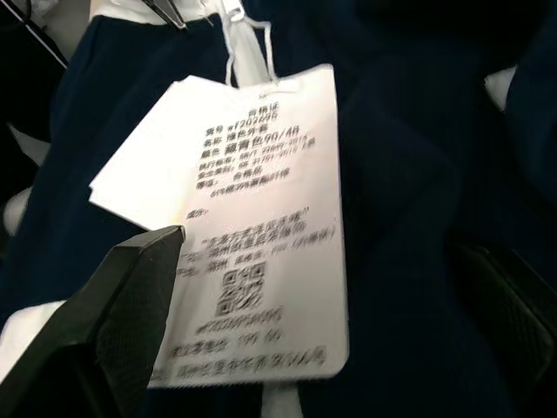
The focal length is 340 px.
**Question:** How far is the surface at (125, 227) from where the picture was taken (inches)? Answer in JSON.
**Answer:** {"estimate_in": 4.8}

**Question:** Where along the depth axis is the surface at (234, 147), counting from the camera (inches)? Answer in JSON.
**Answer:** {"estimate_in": 5.0}

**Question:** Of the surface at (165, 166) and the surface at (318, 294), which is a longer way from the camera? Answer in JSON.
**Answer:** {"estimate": "surface at (165, 166)"}

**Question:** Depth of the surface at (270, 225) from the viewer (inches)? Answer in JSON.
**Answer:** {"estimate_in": 4.0}

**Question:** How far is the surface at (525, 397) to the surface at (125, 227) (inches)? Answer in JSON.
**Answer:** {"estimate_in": 4.8}

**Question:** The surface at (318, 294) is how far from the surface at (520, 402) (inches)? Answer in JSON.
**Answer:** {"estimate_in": 1.8}

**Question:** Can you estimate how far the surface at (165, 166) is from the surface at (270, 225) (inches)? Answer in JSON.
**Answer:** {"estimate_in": 2.2}

